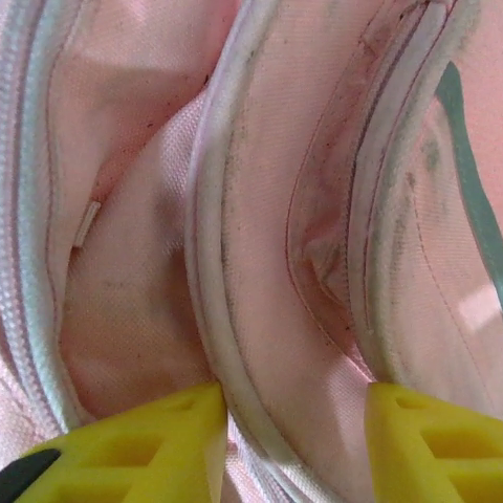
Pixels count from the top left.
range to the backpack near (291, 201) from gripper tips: 4.7cm.
